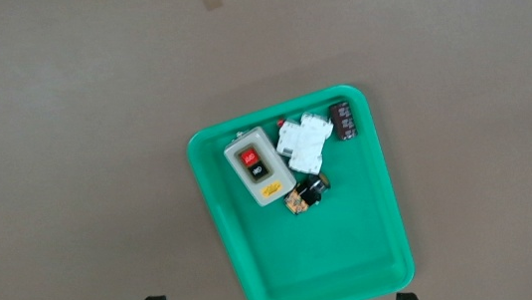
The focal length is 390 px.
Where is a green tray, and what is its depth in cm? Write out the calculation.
Pixel: (337, 255)
Endpoints: (219, 234), (390, 180)
Size in pixels = sqrt((390 - 219)**2 + (234 - 180)**2) = 179 px
Actual size ~ 26.7 cm
Distance from the camera = focal length * actual size / size in pixels = 390 * 26.7 / 179 = 58.2 cm
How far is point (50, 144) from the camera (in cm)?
56.8
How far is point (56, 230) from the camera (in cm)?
60.5
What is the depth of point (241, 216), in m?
0.59
